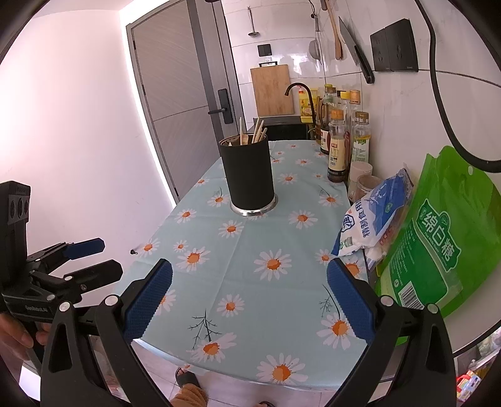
Side to side, the width of the black holder at (x=247, y=164) is about 10.1 cm.
The distance from the camera to the black holder at (x=247, y=164) is 38.2 cm.
